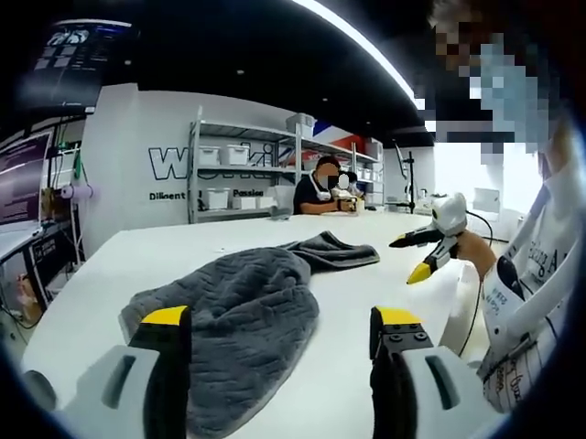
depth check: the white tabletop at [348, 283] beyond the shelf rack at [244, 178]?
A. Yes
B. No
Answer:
B. No
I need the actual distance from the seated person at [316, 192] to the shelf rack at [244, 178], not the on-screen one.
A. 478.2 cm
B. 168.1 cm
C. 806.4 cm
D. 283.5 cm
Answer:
B. 168.1 cm
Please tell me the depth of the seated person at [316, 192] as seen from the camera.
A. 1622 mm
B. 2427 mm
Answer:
A. 1622 mm
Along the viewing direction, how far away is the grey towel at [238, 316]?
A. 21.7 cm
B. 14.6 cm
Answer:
A. 21.7 cm
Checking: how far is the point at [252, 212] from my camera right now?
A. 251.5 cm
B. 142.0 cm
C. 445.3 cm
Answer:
A. 251.5 cm
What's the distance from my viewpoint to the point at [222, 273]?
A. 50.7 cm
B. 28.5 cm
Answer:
B. 28.5 cm
